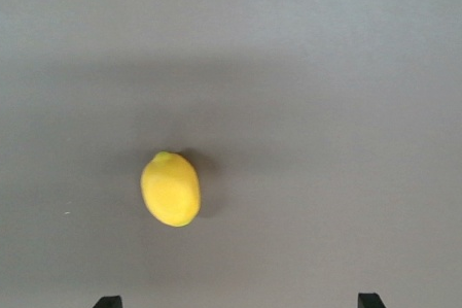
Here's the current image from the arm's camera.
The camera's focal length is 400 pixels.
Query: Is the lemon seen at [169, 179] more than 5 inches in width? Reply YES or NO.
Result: NO
